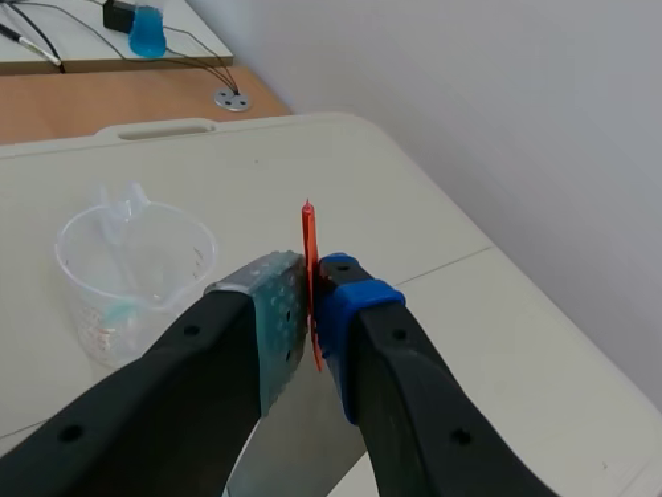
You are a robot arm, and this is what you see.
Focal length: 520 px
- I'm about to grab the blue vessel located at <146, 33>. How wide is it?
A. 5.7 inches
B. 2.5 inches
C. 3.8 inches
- B.
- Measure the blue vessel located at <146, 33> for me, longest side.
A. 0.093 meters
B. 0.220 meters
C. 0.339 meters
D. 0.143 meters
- A.
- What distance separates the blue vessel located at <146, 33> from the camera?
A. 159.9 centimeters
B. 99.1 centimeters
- B.
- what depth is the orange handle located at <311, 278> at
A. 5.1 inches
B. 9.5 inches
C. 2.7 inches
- A.
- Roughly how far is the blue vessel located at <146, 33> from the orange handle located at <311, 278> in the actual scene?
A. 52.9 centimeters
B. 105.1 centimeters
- B.
